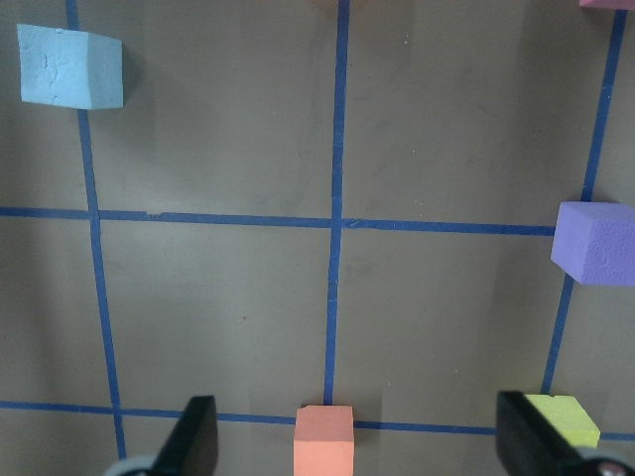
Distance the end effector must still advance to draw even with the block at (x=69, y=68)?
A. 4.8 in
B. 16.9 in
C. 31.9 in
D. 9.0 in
D
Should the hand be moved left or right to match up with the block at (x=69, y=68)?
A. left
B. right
A
